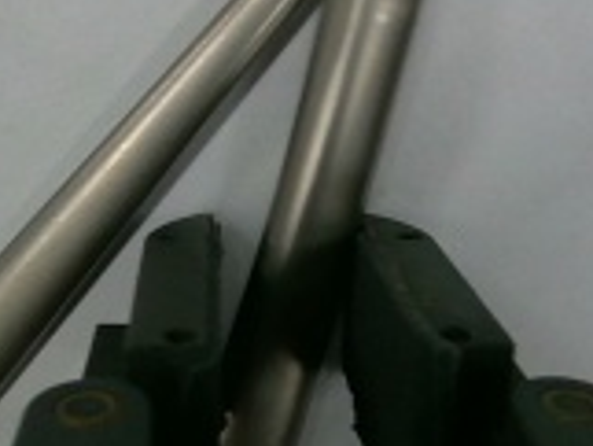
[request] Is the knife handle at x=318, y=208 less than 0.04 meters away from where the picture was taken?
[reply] no
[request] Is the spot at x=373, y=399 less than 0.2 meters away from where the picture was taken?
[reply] yes
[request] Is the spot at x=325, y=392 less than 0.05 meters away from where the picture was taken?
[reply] no
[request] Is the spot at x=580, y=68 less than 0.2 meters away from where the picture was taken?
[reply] yes
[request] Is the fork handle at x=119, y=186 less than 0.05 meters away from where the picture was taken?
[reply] no
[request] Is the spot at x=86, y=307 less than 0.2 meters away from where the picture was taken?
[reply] yes
